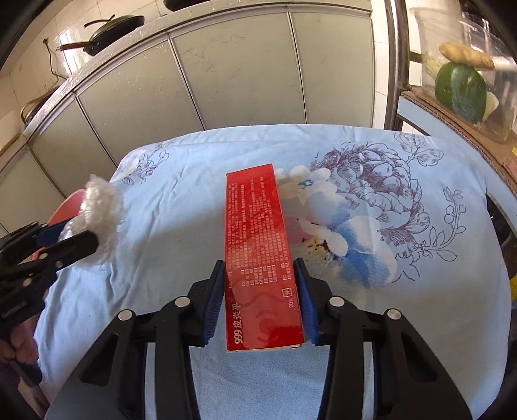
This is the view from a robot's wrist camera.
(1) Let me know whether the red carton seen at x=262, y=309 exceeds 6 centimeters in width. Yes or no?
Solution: no
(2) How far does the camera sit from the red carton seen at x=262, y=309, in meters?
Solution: I'd estimate 0.094 meters.
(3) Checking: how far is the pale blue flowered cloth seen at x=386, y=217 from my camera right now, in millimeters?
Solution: 135 millimeters.
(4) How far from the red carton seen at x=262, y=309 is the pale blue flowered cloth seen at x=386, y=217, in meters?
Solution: Roughly 0.118 meters.
